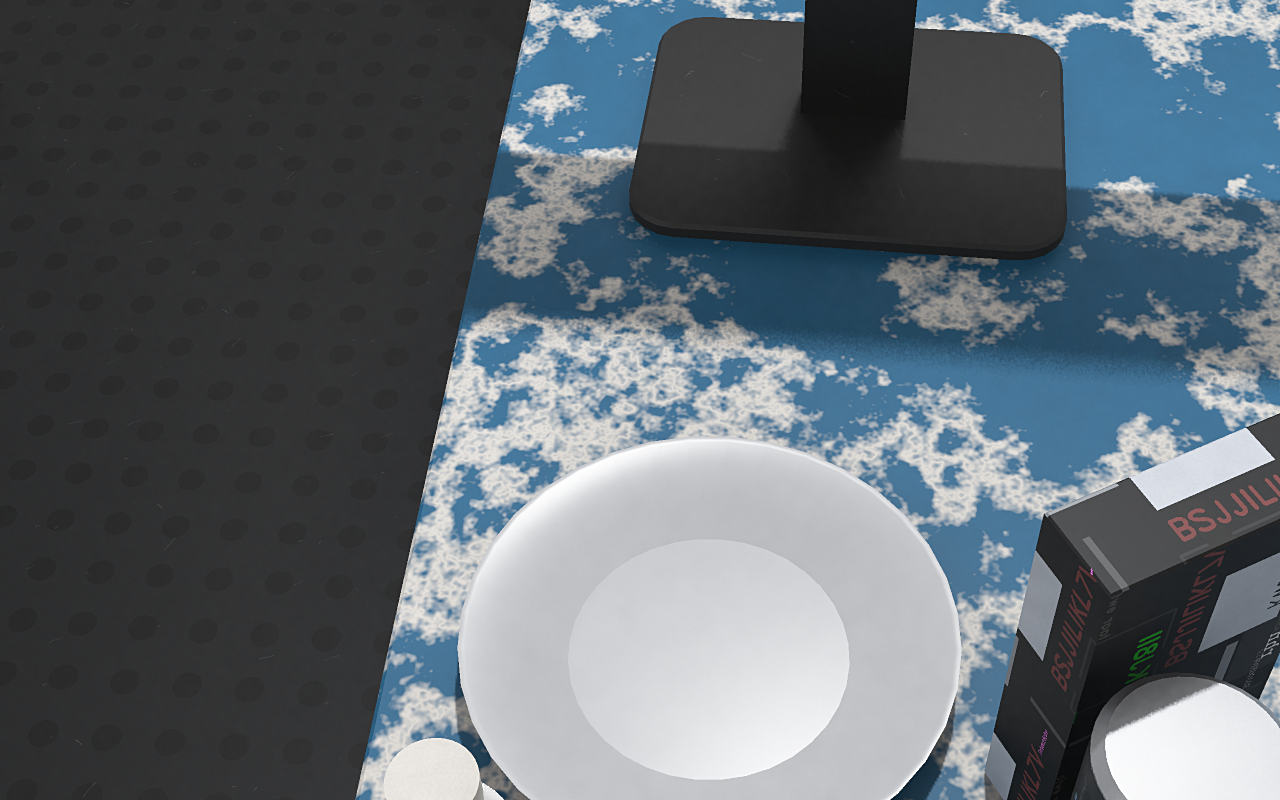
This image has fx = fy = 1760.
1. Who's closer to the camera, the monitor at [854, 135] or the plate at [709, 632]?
The plate.
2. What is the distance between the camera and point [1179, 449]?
Approx. 0.789 metres.
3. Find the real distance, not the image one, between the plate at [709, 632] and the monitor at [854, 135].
Approx. 0.311 metres.
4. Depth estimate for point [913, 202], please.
Approx. 0.884 metres.
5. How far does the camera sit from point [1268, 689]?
Approx. 0.708 metres.
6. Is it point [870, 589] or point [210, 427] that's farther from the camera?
Point [210, 427].
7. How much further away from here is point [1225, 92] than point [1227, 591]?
Approx. 0.370 metres.
